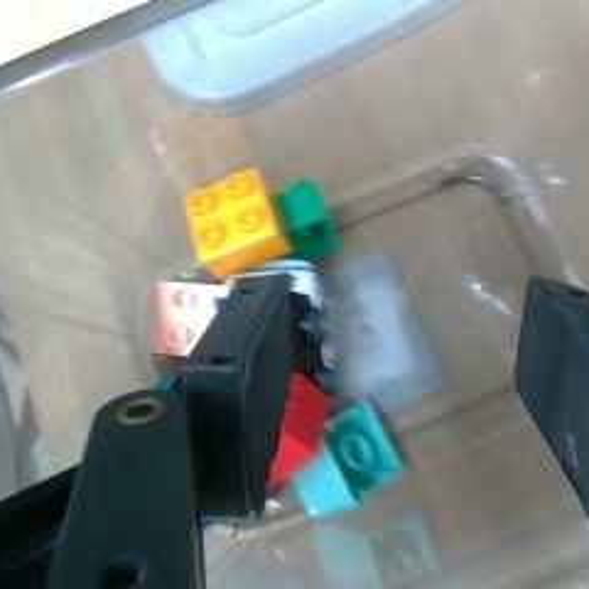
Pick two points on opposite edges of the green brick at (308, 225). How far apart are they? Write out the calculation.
Physical span ≈ 3.8 cm
Edges: (294, 183), (320, 260)
Span in pixels = √((320 - 294)² + (260 - 183)²) = 81 px
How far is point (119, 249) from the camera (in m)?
0.265
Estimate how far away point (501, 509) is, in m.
0.225
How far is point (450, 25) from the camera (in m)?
0.279
